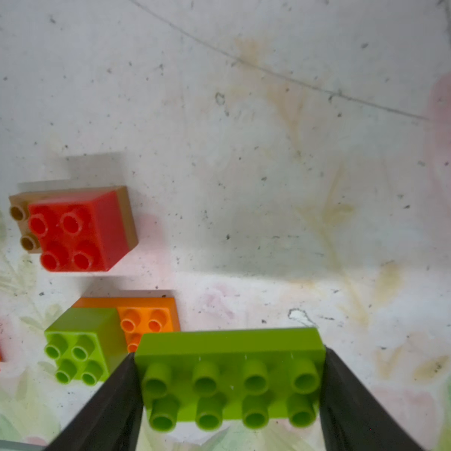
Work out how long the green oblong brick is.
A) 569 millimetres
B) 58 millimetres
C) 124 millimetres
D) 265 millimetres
B)
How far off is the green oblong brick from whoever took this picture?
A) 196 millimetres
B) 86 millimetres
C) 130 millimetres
B)
